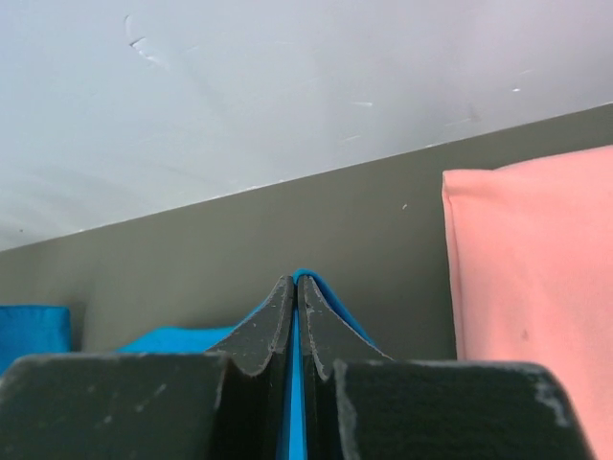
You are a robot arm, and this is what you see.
**Question:** Estimate depth: the surface at (519, 310).
**Answer:** 20.5 cm

**Question:** distance the surface at (294, 116) and the surface at (561, 434)
**Answer:** 26.6 cm

**Question:** How far is the surface at (358, 193) from where the picture was taken?
**Answer:** 31.2 cm

**Question:** Estimate how far from the lens the surface at (561, 434) is.
**Answer:** 3.0 cm

